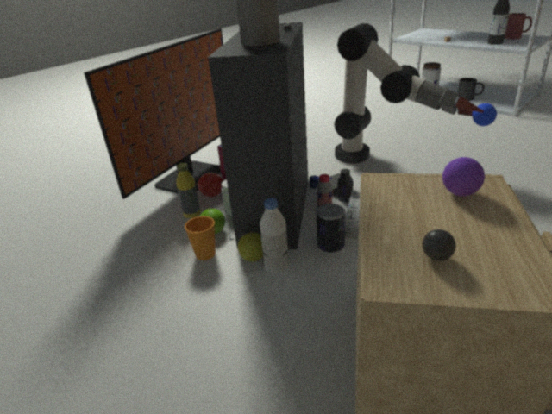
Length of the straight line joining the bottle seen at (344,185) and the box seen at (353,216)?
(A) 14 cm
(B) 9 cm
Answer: A
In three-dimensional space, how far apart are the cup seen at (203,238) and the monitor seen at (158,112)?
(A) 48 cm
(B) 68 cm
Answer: A
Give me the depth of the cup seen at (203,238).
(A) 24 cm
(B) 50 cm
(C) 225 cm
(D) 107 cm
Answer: D
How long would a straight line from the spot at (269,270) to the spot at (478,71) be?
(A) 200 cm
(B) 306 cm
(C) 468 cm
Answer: A
